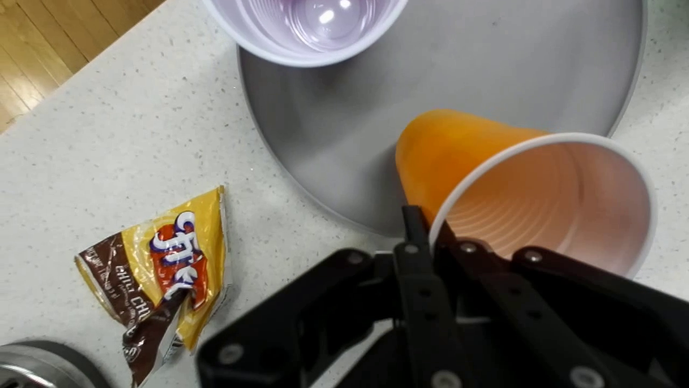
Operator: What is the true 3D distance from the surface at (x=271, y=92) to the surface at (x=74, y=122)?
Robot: 14.9 centimetres
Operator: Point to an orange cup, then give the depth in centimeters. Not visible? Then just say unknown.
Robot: (x=463, y=146), 15.5 centimetres
